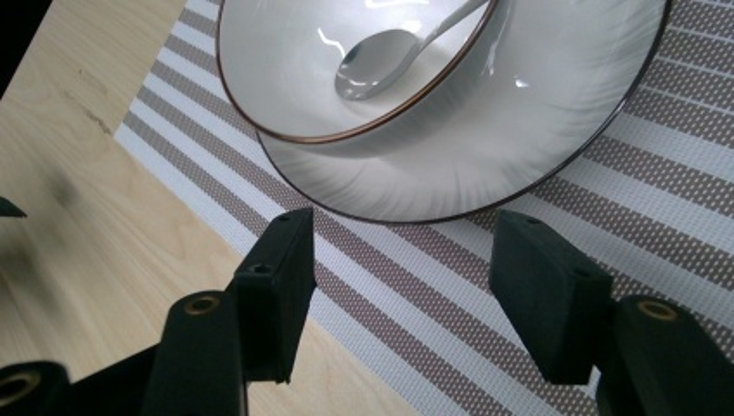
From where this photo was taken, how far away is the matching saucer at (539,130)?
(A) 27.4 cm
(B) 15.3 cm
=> B
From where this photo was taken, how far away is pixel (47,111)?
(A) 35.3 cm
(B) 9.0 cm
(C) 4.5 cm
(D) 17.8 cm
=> A
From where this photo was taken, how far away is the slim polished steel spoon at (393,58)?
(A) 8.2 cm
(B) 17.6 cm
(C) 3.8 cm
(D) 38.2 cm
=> B
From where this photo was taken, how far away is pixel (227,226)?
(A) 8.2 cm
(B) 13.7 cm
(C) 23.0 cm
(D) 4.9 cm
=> C
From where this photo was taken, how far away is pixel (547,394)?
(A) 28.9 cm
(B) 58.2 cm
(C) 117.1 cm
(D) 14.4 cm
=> D
